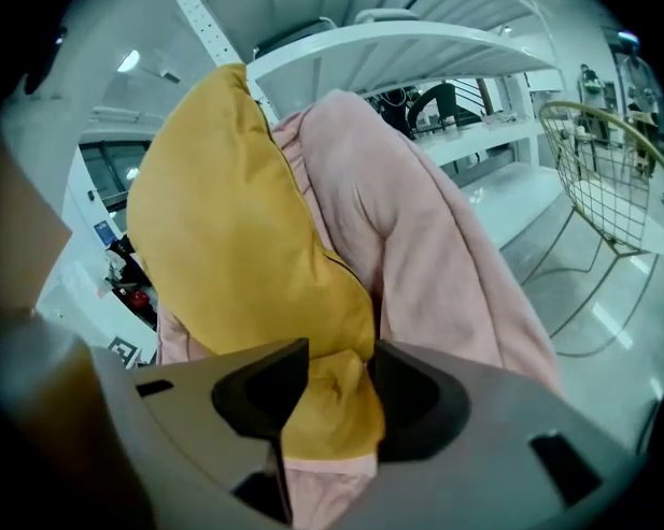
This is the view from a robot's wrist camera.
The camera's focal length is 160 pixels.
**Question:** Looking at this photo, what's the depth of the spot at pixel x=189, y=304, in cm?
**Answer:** ~16.8 cm

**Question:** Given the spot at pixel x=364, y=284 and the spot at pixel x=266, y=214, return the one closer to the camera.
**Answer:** the spot at pixel x=266, y=214

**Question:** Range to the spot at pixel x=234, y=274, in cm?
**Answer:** ~15.0 cm

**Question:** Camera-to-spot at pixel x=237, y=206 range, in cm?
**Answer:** ~13.5 cm

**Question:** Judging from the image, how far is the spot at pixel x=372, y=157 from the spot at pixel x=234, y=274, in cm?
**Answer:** ~19.0 cm

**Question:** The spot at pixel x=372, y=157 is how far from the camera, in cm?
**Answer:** ~15.5 cm

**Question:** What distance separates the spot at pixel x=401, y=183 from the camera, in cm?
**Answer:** ~13.5 cm

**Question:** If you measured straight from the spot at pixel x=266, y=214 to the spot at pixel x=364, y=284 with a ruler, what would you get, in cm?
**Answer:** ~14.2 cm

